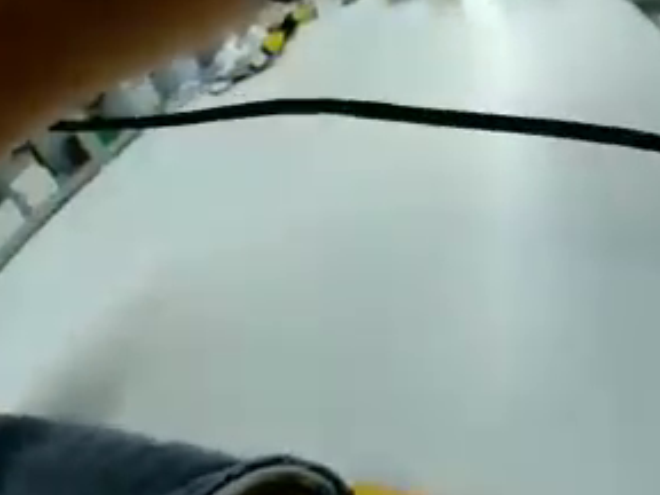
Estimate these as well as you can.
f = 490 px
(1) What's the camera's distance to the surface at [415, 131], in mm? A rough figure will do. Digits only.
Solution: 312
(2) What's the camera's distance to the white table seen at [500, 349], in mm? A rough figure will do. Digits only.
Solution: 144
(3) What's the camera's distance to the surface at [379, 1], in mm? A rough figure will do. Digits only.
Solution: 1061
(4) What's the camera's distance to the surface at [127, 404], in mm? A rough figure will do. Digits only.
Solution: 225
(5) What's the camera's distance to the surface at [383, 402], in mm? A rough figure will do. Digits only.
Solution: 151
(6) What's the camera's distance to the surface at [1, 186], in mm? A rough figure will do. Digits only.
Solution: 2395
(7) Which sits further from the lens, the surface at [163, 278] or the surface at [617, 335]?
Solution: surface at [163, 278]
